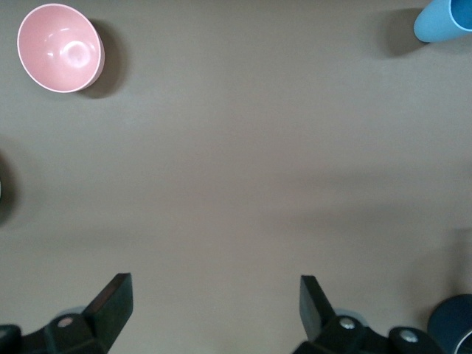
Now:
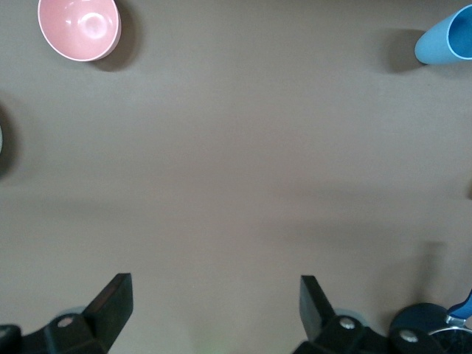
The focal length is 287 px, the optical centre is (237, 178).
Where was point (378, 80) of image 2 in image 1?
[379, 67]
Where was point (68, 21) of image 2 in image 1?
[50, 54]
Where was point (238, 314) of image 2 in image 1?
[265, 330]
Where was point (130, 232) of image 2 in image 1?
[143, 259]
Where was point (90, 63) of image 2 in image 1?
[78, 93]
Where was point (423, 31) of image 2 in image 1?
[421, 8]
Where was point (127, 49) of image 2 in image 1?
[114, 72]
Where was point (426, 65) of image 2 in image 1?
[428, 43]
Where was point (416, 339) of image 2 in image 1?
on the gripper
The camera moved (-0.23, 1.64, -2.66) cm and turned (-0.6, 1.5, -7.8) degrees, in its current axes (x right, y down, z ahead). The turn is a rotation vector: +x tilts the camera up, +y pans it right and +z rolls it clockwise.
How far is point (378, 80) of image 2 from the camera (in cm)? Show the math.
Match in image 1: (379, 67)
Lens distortion: small
With the camera's turn undone = (379, 67) rotated by (0.6, -1.5, 7.8) degrees = (384, 85)
Parallax in x = 384 - 378 = 6 px, too small to triangulate
Depth ≈ 54.1 cm
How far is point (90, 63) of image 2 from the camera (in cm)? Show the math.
Match in image 1: (78, 93)
Lens distortion: small
With the camera's turn undone = (78, 93) rotated by (0.6, -1.5, 7.8) degrees = (81, 67)
Parallax in x = 81 - 90 = -9 px, too small to triangulate
Depth ≈ 54.1 cm
